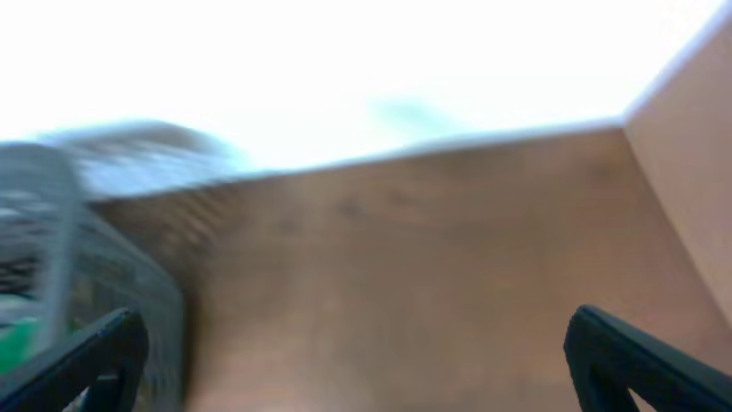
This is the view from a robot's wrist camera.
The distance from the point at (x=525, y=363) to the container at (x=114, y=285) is 18.5 inches.
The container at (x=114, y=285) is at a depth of 13.3 inches.
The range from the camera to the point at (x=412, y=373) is 18.5 inches.
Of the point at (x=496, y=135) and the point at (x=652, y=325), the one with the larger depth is the point at (x=496, y=135).
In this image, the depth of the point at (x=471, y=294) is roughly 19.9 inches.
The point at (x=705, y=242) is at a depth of 19.1 inches.
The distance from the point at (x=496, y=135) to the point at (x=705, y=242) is 12.1 inches.
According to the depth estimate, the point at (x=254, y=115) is 18.5 inches from the camera.
